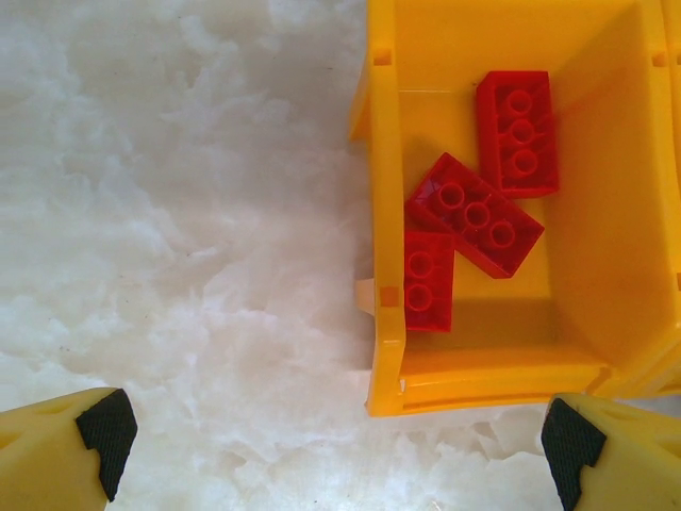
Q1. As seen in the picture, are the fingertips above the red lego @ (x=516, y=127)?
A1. No.

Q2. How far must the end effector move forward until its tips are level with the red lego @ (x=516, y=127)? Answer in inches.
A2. 6.1 in forward.

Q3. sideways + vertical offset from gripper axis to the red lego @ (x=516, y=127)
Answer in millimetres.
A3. The gripper should go 93 mm to the right and 39 mm up.

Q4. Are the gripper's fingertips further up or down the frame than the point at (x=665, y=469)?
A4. The gripper's fingertips are further up in the frame.

